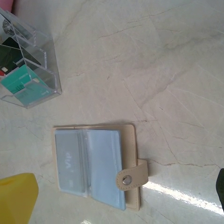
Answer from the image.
(1) How far to go forward till I'm level with the open card holder at 94,163? Use a full sentence.
Solution: The forward offset of the open card holder at 94,163 from the gripper's fingertips along the tool axis is 12.1 centimetres.
(2) Is the open card holder at 94,163 left or right of the gripper, and by how much? Use a full sentence.
Solution: The lateral move that lines the hand up with the open card holder at 94,163 is 4.2 centimetres to the left.
